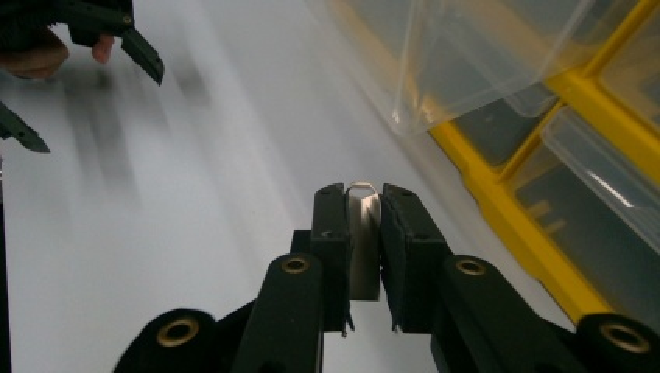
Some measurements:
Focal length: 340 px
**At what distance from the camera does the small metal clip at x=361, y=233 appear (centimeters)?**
9.1 centimeters

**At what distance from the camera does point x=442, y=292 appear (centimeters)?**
6.7 centimeters

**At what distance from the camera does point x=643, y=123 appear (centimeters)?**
13.6 centimeters

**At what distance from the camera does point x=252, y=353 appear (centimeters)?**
4.8 centimeters

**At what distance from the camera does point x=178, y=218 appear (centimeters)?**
25.5 centimeters

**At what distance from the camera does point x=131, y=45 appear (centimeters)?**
25.9 centimeters

